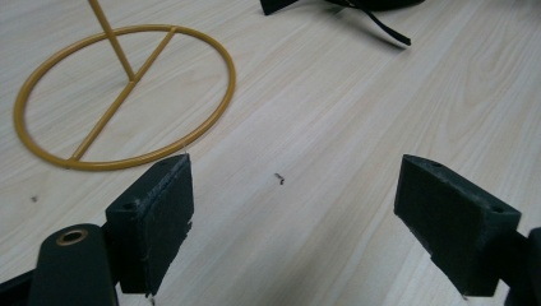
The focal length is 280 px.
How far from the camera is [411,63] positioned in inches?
9.32

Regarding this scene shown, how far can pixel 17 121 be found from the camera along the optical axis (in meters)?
0.19

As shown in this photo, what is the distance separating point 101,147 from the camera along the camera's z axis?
0.18m

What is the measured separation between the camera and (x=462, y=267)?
0.07 metres

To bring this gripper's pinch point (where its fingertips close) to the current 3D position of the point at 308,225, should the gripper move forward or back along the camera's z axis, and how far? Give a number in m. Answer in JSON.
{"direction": "forward", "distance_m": 0.040}

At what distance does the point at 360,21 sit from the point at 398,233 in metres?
0.22

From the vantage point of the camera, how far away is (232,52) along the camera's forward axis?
9.52 inches

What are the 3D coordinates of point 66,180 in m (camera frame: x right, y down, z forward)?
(-0.124, 0.016, 0.167)

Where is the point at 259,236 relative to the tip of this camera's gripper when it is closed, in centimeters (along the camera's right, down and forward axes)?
(-1.6, 3.7, 3.6)

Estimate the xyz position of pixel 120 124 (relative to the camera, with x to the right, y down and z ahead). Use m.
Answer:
(-0.105, -0.020, 0.194)

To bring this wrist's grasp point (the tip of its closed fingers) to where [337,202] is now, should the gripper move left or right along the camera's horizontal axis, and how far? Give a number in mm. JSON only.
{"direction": "right", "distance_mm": 29}

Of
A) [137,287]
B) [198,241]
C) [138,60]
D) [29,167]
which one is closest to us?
[137,287]

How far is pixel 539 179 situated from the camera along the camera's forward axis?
0.563 feet

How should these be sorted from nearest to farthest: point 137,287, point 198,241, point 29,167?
point 137,287
point 198,241
point 29,167

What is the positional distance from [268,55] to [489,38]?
0.21 m

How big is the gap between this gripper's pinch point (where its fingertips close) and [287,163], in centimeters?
6.3

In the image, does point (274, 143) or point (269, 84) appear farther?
point (269, 84)

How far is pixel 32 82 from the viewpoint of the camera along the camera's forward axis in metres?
0.21

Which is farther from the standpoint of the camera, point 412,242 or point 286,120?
point 286,120

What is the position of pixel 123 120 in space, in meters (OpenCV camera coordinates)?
(-0.104, -0.023, 0.195)

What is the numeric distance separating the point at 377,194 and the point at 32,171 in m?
0.21

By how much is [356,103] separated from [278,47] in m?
0.09

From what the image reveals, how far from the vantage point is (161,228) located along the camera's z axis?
73 mm

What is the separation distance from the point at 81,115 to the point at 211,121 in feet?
0.31

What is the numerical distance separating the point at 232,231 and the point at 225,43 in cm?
17.3

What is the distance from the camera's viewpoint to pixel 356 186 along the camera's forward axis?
0.17m
